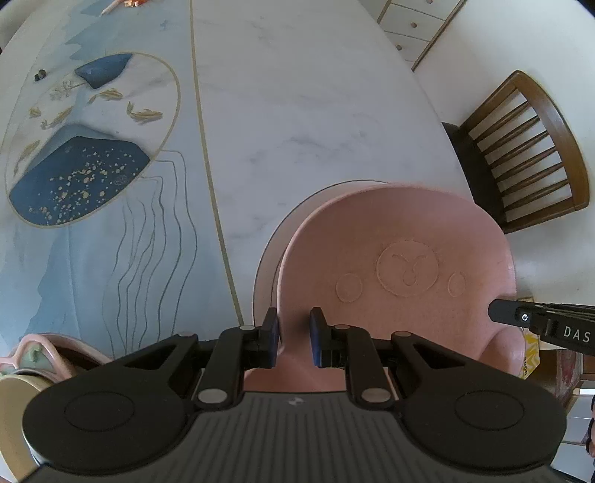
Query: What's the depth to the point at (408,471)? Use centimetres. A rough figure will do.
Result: 4 centimetres
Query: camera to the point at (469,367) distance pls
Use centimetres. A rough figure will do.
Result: 6 centimetres
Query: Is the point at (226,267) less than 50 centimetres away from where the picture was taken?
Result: yes
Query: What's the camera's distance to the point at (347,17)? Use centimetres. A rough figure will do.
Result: 35 centimetres
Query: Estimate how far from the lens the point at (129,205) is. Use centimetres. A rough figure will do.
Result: 22 centimetres
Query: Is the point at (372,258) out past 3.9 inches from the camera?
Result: yes
